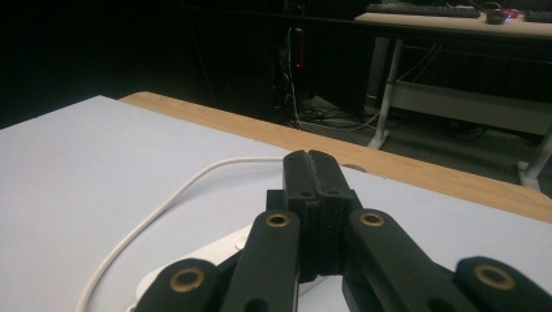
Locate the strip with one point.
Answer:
[208, 258]

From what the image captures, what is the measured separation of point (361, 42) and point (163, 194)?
1.564 meters

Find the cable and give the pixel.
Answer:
(156, 211)

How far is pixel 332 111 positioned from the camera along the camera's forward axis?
2.175 metres

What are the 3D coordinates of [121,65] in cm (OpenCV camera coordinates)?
(-59.9, -35.2, 109.4)

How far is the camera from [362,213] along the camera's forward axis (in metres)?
0.073

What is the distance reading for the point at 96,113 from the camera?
1.743ft

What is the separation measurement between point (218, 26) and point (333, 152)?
1.221m

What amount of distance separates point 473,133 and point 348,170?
1.877m

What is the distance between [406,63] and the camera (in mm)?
1739

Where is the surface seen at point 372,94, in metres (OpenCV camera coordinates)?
(0.691, -0.439, 2.010)

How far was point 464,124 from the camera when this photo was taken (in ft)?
6.003

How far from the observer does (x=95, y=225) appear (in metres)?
0.298

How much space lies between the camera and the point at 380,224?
0.226ft

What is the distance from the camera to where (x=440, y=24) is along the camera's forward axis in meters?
1.005

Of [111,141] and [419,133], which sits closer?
[111,141]

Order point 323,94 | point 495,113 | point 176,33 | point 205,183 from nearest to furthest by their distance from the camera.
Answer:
point 205,183 < point 176,33 < point 495,113 < point 323,94

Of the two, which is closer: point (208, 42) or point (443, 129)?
point (208, 42)
